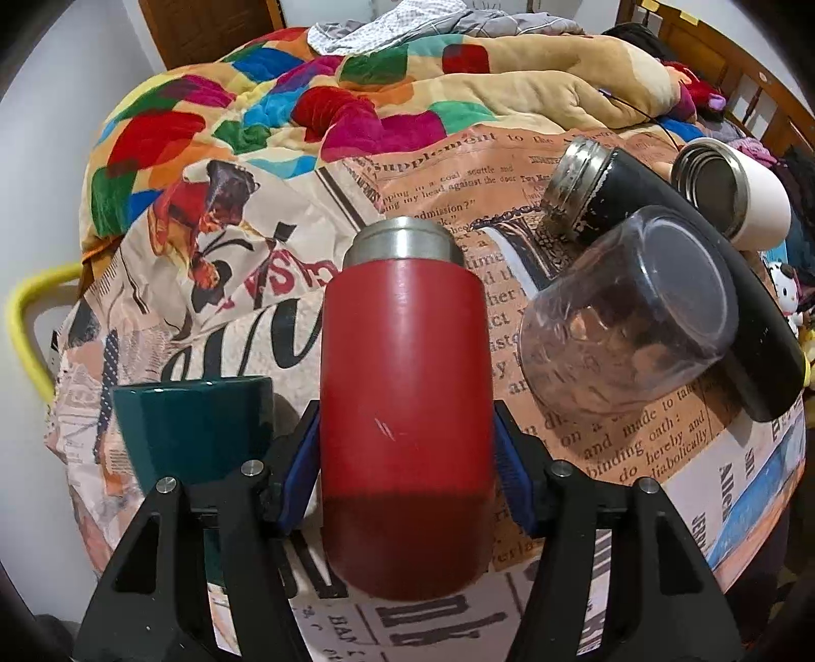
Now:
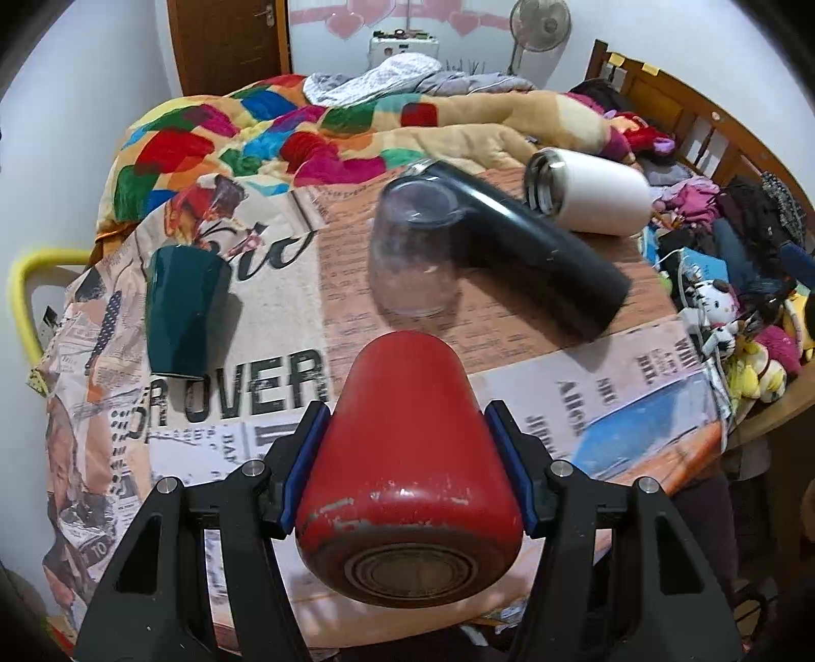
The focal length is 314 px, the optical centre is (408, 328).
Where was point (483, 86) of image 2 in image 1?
[533, 27]
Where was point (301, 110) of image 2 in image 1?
[311, 63]
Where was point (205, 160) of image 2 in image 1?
[194, 141]
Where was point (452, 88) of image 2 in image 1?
[497, 28]
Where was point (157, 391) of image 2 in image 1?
hidden
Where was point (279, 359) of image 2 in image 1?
hidden
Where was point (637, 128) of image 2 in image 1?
[689, 81]
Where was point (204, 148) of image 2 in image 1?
[191, 127]
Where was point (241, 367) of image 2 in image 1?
hidden
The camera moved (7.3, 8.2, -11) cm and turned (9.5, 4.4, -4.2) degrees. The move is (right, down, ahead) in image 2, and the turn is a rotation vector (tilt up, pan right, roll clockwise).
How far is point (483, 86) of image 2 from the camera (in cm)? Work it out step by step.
Match in image 1: (533, 27)
Lens distortion: too large to triangulate
Depth by eye: about 56.4 cm
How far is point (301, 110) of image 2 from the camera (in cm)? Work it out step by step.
Match in image 1: (311, 63)
Lens distortion: too large to triangulate
Depth by eye: about 58.7 cm
